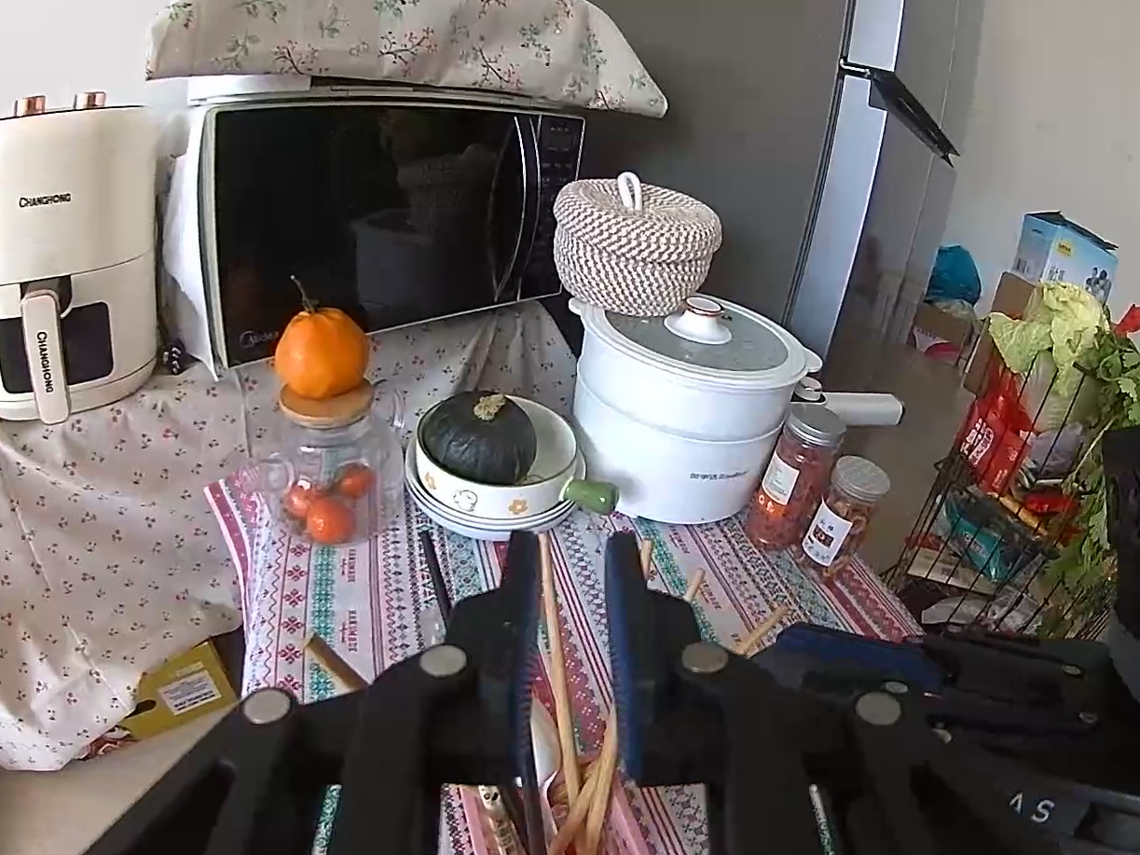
### Tell me the distance from the camera to the jar located at [785, 497]. Answer in a sentence.
As far as I can tell, the jar located at [785, 497] is 516 millimetres from the camera.

### Would a 300 millimetres slot accommodate the white cooking pot located at [681, 401] widthwise?
yes

### Do you know how wide the woven basket located at [635, 249] is? Answer in a sentence.
The estimated width of the woven basket located at [635, 249] is 153 millimetres.

